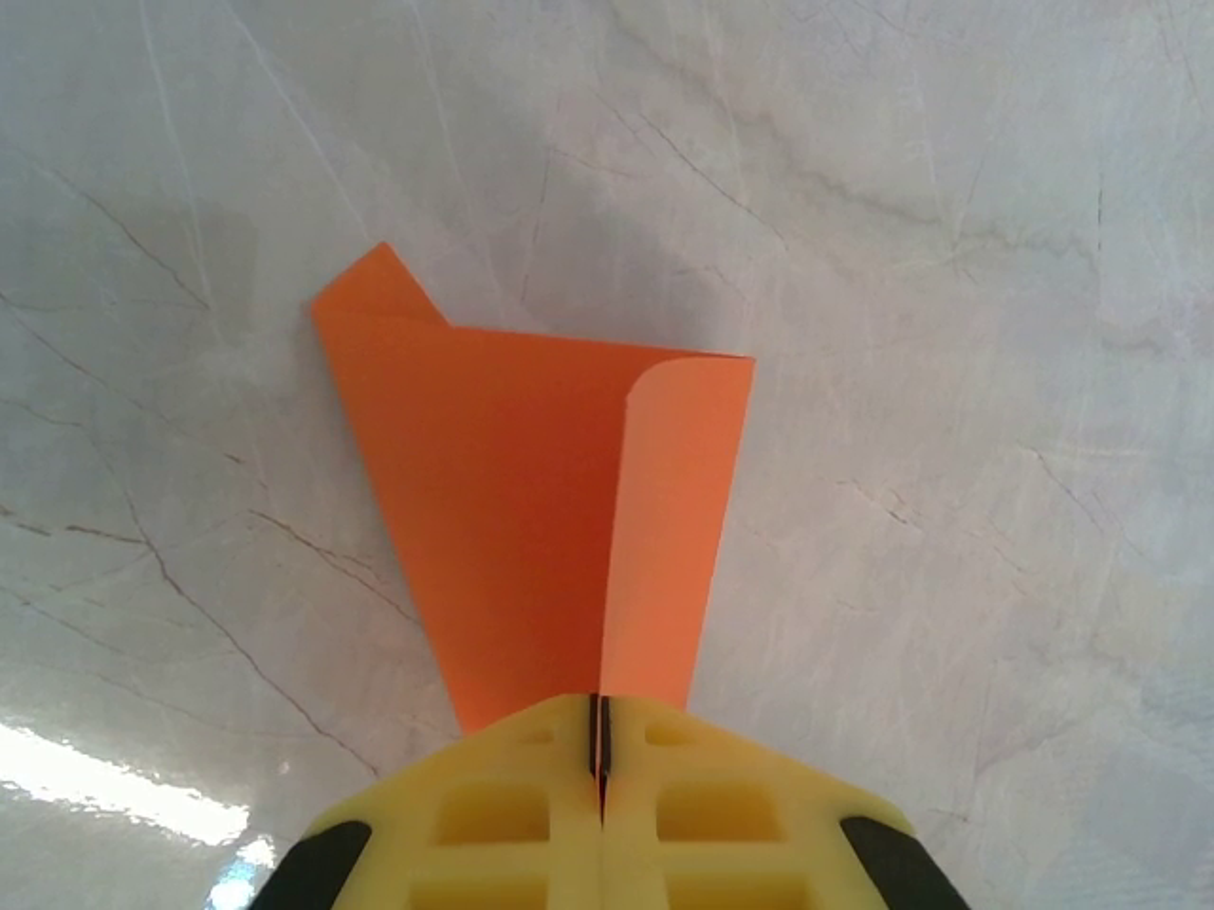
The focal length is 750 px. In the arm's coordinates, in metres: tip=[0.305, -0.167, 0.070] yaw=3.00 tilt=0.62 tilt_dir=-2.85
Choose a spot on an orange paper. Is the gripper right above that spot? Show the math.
Orange paper: at (551, 473)
Where the gripper would land: (467, 621)
Error right in the image ≈ 0.012 m
Error up in the image ≈ 0.026 m
Image right, in the arm's axes = (cos(yaw), sin(yaw)) = (cos(3.00), sin(3.00)) = (-0.990, 0.141)
Image up, in the arm's axes = (-sin(yaw), cos(yaw)) = (-0.141, -0.990)
Move = error right × image right + error up × image up = 0.012 × (-0.990, 0.141) + 0.026 × (-0.141, -0.990) = (-0.016, -0.024) m
New position = tip + move = (0.305, -0.167) + (-0.016, -0.024) = (0.289, -0.191) m
Length of the move = √((-0.016)² + (-0.024)²) = 0.029 m
Lined up (within 0.02 m)? 0.029 ≥ 0.02, so no
